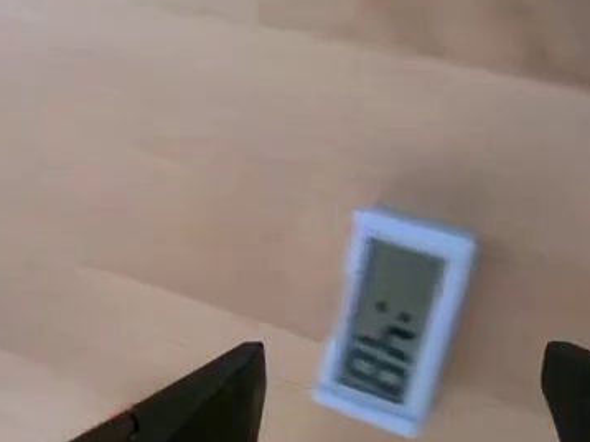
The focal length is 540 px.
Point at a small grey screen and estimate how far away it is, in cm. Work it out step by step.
Pixel: (396, 320)
Edges: (366, 421), (419, 221)
Span in the image = √((419 − 366)² + (421 − 221)²) = 207 px
Real span ≈ 6.3 cm
Distance = focal length × real span / span in the image = 540 × 6.3 / 207 = 16.4 cm
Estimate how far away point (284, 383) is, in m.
0.19
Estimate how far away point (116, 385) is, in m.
0.21
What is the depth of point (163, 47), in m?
0.17
